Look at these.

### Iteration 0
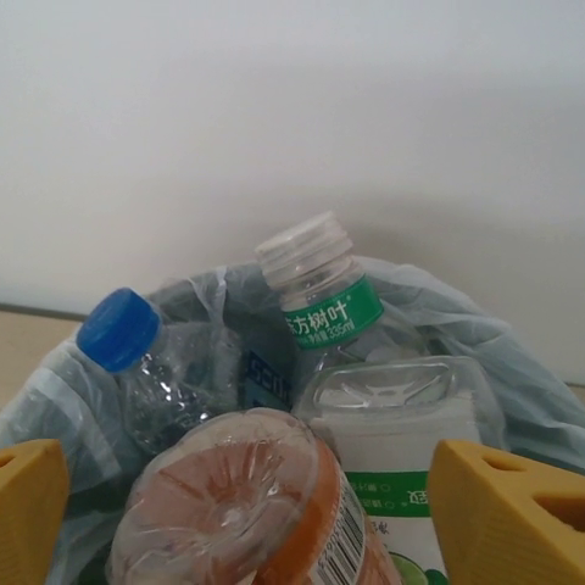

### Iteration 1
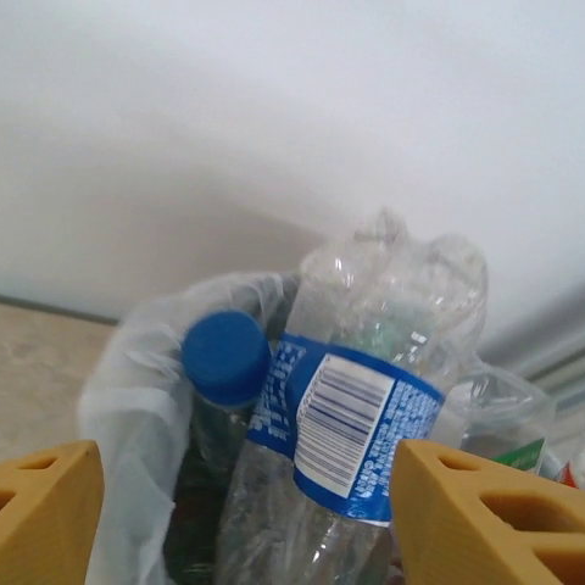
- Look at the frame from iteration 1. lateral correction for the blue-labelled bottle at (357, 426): 0.032 meters right
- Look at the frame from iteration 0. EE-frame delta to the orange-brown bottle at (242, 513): 0.001 meters left, 0.014 meters down and 0.000 meters back
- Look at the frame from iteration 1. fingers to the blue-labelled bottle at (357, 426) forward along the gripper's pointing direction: 0.038 meters
